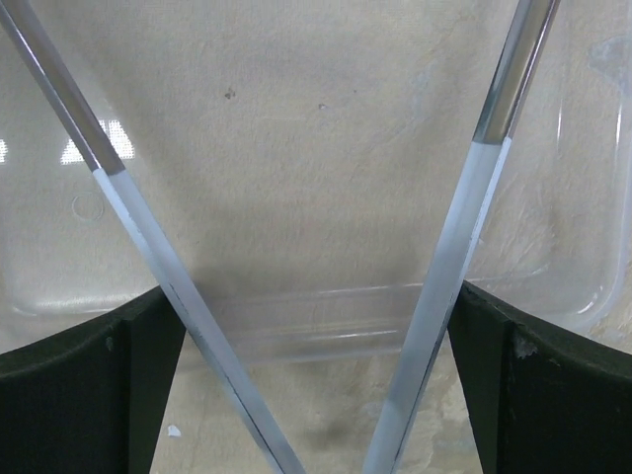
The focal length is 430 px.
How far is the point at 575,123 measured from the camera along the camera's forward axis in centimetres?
16.2

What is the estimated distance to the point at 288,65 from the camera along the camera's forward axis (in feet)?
0.484

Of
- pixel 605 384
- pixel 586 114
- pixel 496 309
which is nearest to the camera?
pixel 605 384

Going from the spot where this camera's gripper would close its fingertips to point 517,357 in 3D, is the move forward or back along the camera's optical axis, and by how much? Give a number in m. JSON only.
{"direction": "back", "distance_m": 0.055}

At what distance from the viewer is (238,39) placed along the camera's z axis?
14.4cm

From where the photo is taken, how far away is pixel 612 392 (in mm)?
64

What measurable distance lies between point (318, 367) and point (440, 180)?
8.8cm

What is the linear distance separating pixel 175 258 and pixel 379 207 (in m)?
0.077

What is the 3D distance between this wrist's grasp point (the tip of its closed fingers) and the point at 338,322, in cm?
2.6

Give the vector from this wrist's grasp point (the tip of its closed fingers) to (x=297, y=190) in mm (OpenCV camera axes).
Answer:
(-7, -35, 7)

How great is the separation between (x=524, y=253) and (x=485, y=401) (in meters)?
0.079

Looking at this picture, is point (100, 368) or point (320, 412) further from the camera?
point (320, 412)

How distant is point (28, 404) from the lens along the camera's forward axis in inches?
2.66

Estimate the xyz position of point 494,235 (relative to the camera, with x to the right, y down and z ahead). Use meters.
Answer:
(0.070, -0.001, 0.167)

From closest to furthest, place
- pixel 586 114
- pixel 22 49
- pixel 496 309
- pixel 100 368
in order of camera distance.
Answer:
pixel 100 368 → pixel 496 309 → pixel 22 49 → pixel 586 114

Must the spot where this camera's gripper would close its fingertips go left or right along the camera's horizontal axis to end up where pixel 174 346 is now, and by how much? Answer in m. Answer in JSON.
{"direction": "left", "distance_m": 0.045}

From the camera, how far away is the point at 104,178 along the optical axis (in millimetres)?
147

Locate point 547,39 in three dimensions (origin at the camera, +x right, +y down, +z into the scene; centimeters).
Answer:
(8.5, -7.2, 15.4)

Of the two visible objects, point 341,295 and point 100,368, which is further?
point 341,295

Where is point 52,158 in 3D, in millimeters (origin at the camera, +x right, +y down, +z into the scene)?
(-90, -27, 146)

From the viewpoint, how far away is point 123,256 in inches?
6.09

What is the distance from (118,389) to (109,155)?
0.084m

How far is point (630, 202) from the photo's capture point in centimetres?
17.0

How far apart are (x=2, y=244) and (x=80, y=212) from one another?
3.0cm

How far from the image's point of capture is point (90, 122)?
0.145 m
